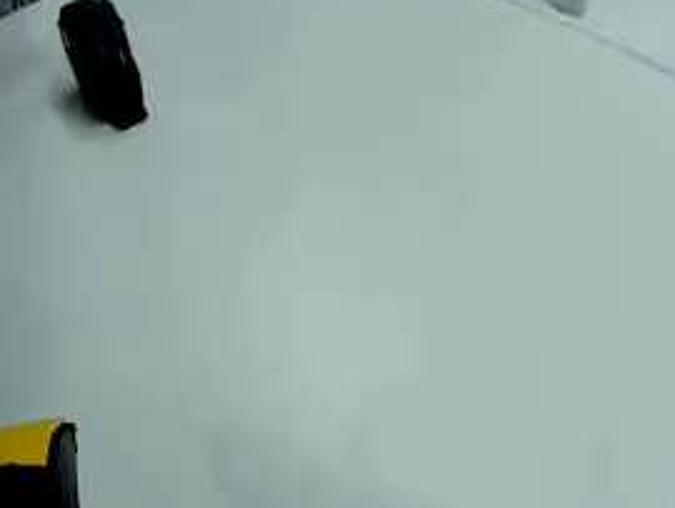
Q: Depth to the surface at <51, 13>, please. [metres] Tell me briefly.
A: The surface at <51, 13> sits about 0.536 m away.
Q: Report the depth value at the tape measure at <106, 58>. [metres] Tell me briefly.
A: It's roughly 0.341 m from the lens.
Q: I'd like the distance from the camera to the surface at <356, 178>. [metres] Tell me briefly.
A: 0.324 m from the camera.
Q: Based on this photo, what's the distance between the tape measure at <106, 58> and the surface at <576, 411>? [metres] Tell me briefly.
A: Roughly 0.369 m.
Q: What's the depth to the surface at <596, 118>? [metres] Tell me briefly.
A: It's 0.359 m away.
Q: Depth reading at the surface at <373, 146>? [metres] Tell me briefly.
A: Roughly 0.343 m from the viewpoint.
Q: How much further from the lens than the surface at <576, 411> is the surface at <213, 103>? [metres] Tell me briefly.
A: It's 0.163 m farther away.
